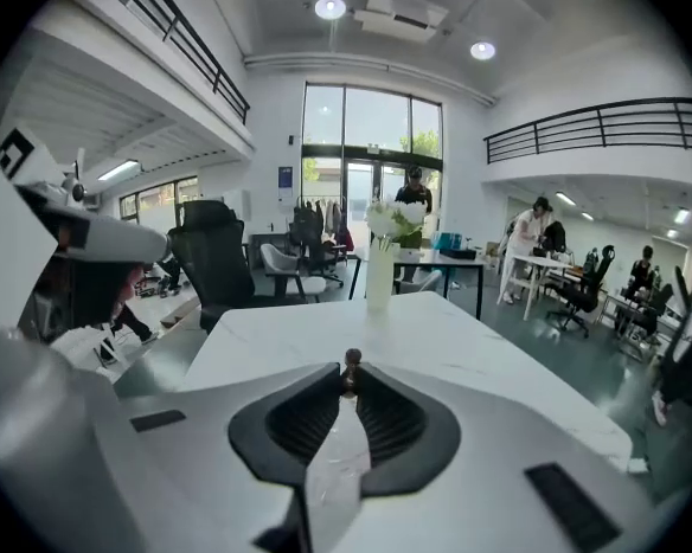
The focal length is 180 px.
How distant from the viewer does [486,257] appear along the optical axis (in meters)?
3.99

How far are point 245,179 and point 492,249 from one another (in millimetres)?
6295

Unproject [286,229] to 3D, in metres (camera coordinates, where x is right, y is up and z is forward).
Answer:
(-1.271, 1.009, 3.634)

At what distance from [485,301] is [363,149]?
12.770ft

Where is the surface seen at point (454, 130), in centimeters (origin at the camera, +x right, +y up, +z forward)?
(268.8, 364.9, 330.6)

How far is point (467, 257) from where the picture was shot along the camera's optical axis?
4.488 feet

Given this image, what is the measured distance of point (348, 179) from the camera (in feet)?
12.56

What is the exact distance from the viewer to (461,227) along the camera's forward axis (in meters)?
3.98

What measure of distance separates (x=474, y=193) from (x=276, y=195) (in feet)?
15.68

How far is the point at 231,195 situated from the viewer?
2978 mm

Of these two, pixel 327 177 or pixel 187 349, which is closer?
pixel 187 349

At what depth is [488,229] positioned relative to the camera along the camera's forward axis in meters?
4.03

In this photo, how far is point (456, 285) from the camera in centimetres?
270.2

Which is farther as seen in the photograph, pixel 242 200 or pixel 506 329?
pixel 242 200

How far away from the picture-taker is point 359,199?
399.2cm

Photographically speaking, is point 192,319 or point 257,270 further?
point 257,270

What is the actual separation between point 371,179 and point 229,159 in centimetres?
321.9
